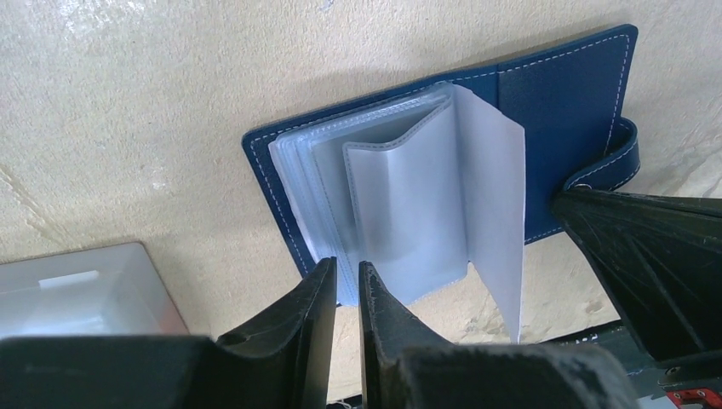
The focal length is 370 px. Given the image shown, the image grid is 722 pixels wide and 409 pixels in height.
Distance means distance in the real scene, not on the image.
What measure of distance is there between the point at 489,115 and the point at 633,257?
0.090 m

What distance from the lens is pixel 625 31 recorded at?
143 millimetres

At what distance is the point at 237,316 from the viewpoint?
0.628 feet

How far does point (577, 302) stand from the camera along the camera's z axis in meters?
0.246

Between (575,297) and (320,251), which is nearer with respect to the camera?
(320,251)

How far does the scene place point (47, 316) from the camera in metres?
0.121

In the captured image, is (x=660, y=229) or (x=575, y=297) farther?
(x=575, y=297)

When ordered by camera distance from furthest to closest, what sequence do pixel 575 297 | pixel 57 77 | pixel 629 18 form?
pixel 575 297, pixel 629 18, pixel 57 77

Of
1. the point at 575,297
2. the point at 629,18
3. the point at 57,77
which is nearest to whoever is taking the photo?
the point at 57,77

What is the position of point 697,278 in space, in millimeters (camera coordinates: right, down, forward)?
(120, 26, 132)

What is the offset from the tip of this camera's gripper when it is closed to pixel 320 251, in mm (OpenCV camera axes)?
(-13, -4, 19)

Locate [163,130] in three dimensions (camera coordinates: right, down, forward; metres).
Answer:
(-0.075, -0.028, 0.134)

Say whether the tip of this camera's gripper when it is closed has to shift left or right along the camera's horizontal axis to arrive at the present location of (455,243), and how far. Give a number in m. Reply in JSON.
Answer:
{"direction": "right", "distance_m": 0.050}

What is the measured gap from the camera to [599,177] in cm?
17.6

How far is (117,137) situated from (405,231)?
115mm

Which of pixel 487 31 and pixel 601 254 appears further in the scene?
pixel 601 254

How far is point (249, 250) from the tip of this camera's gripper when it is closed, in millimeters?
52

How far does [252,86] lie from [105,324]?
3.84 inches

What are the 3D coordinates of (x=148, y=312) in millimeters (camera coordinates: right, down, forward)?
(-91, 44, 152)

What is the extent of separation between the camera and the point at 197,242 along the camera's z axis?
163 mm

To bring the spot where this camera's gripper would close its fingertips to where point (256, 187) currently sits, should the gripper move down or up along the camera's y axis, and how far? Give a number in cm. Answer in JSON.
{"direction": "up", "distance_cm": 3.3}

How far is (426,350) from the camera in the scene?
0.106 ft

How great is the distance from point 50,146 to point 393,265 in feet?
0.453

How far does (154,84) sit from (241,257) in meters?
0.082

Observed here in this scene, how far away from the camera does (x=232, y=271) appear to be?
6.90 inches

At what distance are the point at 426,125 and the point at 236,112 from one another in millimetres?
71

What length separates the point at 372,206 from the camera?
0.149 m
